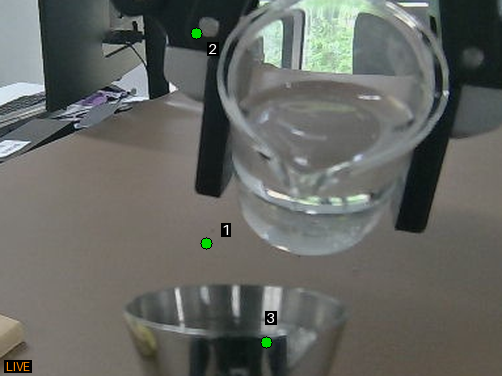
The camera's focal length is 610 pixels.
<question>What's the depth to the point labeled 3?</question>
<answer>101 mm.</answer>
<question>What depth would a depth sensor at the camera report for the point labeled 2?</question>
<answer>The depth is 153 mm.</answer>
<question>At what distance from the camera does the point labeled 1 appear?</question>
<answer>It's roughly 585 mm from the lens.</answer>
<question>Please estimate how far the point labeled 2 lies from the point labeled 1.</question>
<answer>443 mm or so.</answer>
